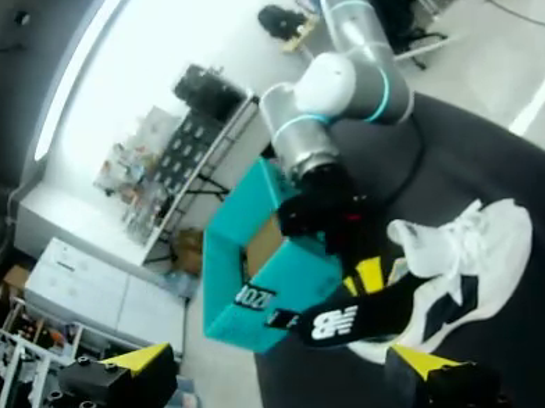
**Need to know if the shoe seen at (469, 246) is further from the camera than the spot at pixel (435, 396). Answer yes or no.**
Yes.

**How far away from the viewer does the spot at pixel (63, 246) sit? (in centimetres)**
Looks like 273.4 cm.

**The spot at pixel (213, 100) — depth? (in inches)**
That's 103.2 in.

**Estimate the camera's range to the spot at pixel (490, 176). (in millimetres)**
372 mm from the camera.

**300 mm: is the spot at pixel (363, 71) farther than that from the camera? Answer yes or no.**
Yes.

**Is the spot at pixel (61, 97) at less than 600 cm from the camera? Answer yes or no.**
Yes.

